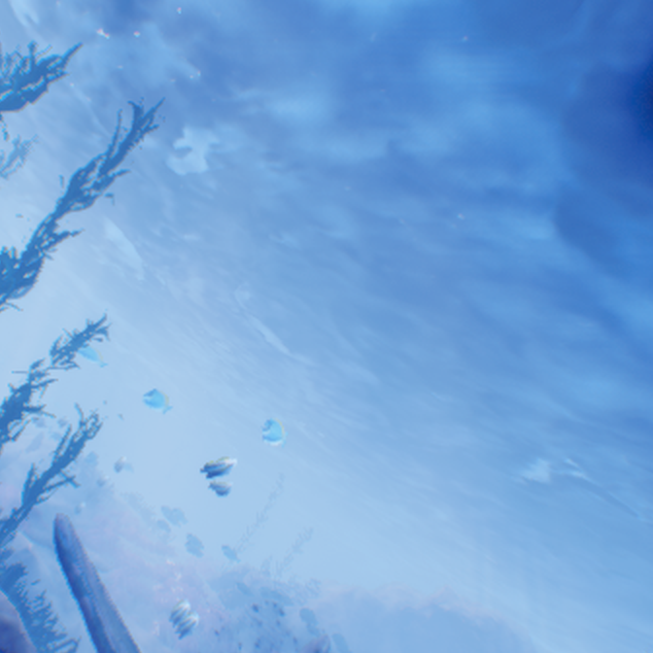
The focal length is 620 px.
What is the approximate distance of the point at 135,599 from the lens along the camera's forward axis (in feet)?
77.1

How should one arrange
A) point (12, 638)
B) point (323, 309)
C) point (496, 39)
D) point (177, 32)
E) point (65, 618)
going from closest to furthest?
point (12, 638)
point (496, 39)
point (177, 32)
point (65, 618)
point (323, 309)

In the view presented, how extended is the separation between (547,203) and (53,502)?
71.7 ft

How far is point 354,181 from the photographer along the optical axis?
16109 mm

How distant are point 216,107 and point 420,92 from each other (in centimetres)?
655

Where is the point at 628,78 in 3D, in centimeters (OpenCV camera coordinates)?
(441, -370, 1030)

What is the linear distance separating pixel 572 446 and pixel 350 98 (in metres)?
13.3

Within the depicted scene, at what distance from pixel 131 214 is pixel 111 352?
41.5 m

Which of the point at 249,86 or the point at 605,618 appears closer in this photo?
the point at 249,86

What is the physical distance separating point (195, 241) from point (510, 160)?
15.5 metres

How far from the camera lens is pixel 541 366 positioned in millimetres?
18156

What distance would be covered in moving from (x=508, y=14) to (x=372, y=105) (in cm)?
370

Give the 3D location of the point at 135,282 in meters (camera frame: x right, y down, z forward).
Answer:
(-11.68, -2.64, 36.24)

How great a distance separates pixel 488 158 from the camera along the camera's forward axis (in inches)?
515

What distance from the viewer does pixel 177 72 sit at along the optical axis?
16.5m

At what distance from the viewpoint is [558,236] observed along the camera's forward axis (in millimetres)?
13762

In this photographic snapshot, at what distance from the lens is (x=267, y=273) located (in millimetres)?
23780

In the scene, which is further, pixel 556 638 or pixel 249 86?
pixel 556 638

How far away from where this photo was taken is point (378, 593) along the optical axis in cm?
3132

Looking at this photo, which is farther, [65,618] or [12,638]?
[65,618]

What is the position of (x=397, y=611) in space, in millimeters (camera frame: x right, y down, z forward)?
(3153, 13545, 29931)

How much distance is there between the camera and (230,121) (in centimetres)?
1702

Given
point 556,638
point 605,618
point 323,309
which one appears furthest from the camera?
point 556,638
